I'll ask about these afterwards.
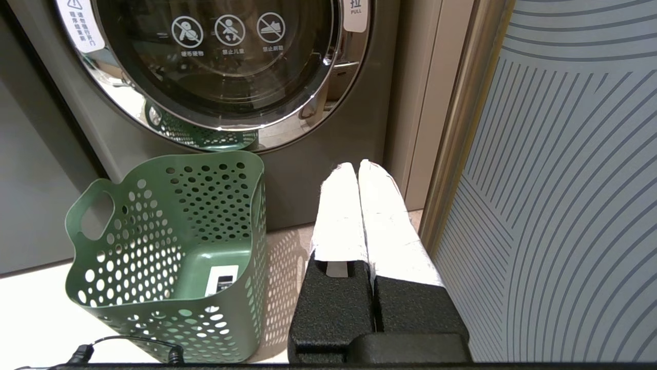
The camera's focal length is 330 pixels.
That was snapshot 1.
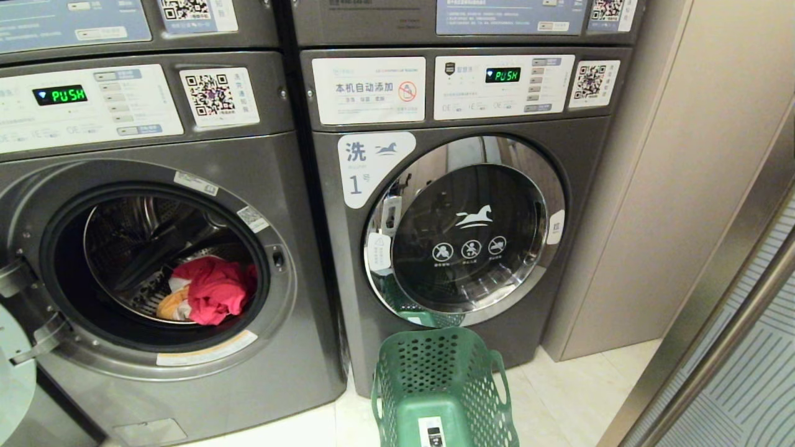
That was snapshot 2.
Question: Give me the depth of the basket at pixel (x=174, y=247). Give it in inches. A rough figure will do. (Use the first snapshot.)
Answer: 32 inches

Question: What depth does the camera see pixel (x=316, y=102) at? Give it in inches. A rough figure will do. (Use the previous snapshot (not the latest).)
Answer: 28 inches

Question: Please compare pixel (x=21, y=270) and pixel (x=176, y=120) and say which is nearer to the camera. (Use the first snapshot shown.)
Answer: pixel (x=176, y=120)

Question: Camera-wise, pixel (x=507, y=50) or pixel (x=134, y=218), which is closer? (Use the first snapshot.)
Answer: pixel (x=507, y=50)

